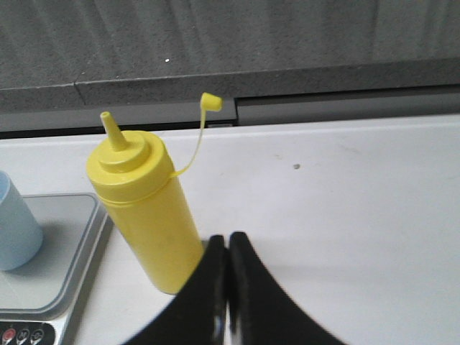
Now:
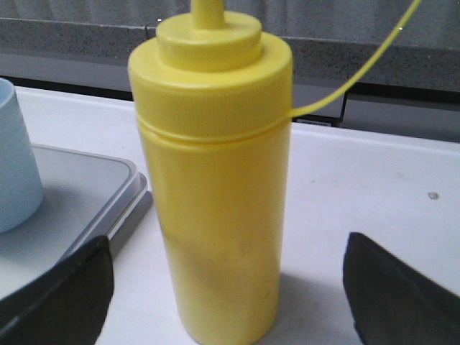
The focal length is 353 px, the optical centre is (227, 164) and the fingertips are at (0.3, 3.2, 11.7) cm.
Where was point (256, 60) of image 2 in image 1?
[147, 159]
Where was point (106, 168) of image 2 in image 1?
[77, 203]
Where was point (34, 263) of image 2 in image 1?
[55, 276]
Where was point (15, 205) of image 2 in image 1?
[28, 245]
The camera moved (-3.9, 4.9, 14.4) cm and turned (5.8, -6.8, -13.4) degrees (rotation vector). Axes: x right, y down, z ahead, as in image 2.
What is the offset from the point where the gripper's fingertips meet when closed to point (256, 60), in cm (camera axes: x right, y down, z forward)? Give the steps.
Same point in image 1: (147, 159)
Lens distortion: small
Corrected for the turn = (147, 159) rotated by (-5.8, 6.8, 13.4) degrees = (189, 181)
Parallax in y = 181 - 60 = 121 px
Pixels from centre = 181 - 164 = 17 px
Depth = (focal length * move down - pixels from centre * move ahead) / parallax = (353 * 4.9 - 17 * 14.4) / 121 = (1729.7 - 244.8) / 121 = 1484.9 / 121 = 12.3 cm
Right of the camera = (x - centre x) * depth / focal length = (256 - 227) * 12.3 / 353 = 1.0 cm
Down from the camera = (y - centre y) * depth / focal length = (60 - 164) * 12.3 / 353 = -3.6 cm
From the fingertips = (right, down, depth) - fingertips = (1.0, -3.6, 12.3) - (0.3, 3.2, 11.7) = (0.7, -6.8, 0.6) cm
Between the fingers? no
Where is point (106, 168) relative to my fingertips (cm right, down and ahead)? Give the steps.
Same point in image 1: (77, 203)
Lens distortion: small
Corrected for the turn = (77, 203) rotated by (-5.8, 6.8, 13.4) degrees = (114, 207)
Parallax in y = 207 - 168 = 39 px
Pixels from centre = 207 - 164 = 43 px
Depth = (focal length * move down - pixels from centre * move ahead) / parallax = (353 * 4.9 - 43 * 14.4) / 39 = (1729.7 - 619.2) / 39 = 1110.5 / 39 = 28.5 cm
Right of the camera = (x - centre x) * depth / focal length = (106 - 227) * 28.5 / 353 = -9.8 cm
Down from the camera = (y - centre y) * depth / focal length = (168 - 164) * 28.5 / 353 = 0.3 cm
From the fingertips = (right, down, depth) - fingertips = (-9.8, 0.3, 28.5) - (0.3, 3.2, 11.7) = (-10.1, -2.9, 16.8) cm
Between the fingers? no
